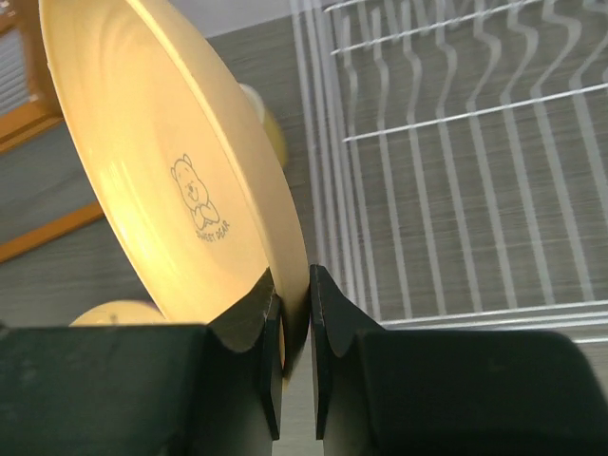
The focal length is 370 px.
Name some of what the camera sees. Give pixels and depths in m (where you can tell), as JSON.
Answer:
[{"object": "white wire dish rack", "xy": [456, 142]}, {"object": "orange-yellow plate", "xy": [161, 172], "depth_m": 0.202}]

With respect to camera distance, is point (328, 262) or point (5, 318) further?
point (5, 318)

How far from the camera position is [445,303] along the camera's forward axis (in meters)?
0.36

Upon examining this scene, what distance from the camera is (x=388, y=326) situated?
36.9cm

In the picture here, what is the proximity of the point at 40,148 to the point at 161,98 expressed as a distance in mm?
517

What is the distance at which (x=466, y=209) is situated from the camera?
1.204ft

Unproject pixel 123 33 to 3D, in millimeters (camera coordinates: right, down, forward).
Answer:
(-75, -80, 152)

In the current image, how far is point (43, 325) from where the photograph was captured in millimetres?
492

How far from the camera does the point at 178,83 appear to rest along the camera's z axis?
14.7cm

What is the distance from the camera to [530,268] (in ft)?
1.12

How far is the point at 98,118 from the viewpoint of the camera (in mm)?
202

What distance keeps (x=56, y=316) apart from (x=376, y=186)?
447mm

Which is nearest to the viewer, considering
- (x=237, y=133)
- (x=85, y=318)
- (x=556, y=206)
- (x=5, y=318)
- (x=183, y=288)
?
(x=237, y=133)

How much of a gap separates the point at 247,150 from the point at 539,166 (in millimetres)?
352

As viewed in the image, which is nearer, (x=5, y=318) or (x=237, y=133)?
(x=237, y=133)

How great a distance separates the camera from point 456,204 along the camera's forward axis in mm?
371

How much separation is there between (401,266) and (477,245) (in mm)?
75

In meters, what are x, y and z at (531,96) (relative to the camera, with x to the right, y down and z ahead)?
(0.226, -0.131, 0.368)
